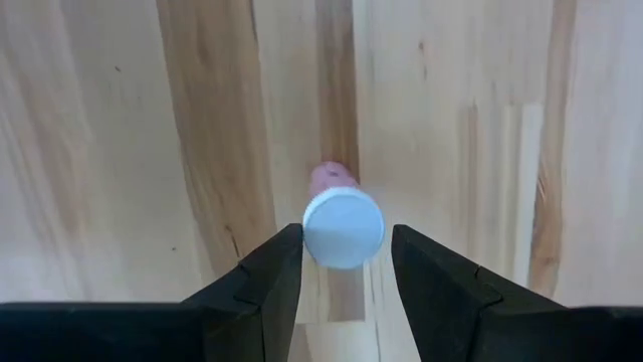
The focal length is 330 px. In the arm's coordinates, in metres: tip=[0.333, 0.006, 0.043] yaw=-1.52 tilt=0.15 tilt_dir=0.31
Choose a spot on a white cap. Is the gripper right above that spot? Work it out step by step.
White cap: at (343, 228)
Going straight down, the gripper lands at: (353, 240)
Offset right in the picture ≈ -0.004 m
Offset up in the picture ≈ 0.006 m
Picture right, in the arm's axes = (cos(yaw), sin(yaw)) = (cos(-1.52), sin(-1.52)) = (0.051, -0.999)
Picture up, in the arm's axes = (-sin(yaw), cos(yaw)) = (0.999, 0.051)
Move = offset right · picture right + offset up · picture up = -0.004 · (0.051, -0.999) + 0.006 · (0.999, 0.051) = (0.006, 0.004) m
New position = tip + move = (0.333, 0.006) + (0.006, 0.004) = (0.339, 0.010) m
Length of the move = √(0.006² + 0.004²) = 0.007 m
Lined up (within 0.02 m)? 0.007 < 0.02, so yes
